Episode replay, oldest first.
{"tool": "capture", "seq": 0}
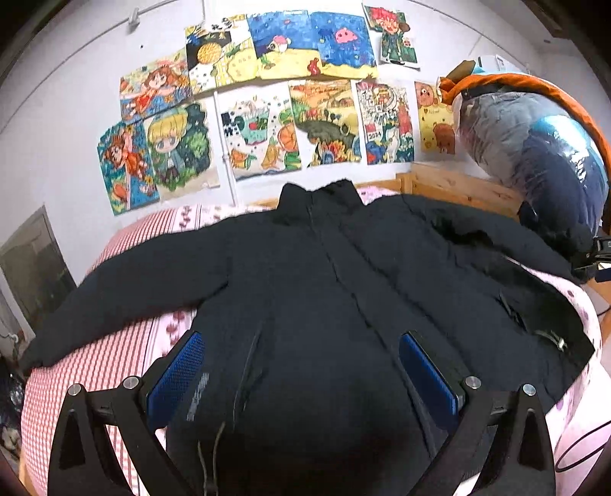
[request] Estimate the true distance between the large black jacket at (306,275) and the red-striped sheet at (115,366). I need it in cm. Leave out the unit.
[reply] 32.6
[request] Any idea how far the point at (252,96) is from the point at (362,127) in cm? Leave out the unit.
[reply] 45.6
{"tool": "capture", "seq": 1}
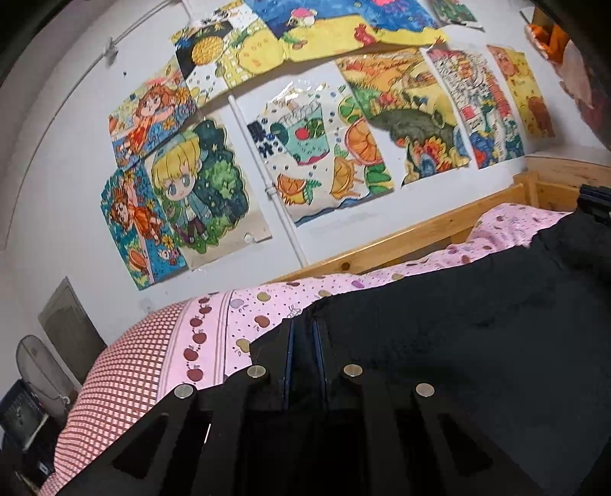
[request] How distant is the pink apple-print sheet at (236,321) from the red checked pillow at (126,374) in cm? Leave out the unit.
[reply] 16.8
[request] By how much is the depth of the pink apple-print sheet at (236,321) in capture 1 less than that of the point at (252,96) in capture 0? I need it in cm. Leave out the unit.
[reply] 39.9
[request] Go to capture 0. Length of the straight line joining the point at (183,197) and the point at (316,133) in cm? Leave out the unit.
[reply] 56.9
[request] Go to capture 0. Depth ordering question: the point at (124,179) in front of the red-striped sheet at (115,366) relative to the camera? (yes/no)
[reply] no
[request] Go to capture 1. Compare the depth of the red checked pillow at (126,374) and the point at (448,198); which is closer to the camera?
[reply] red checked pillow at (126,374)
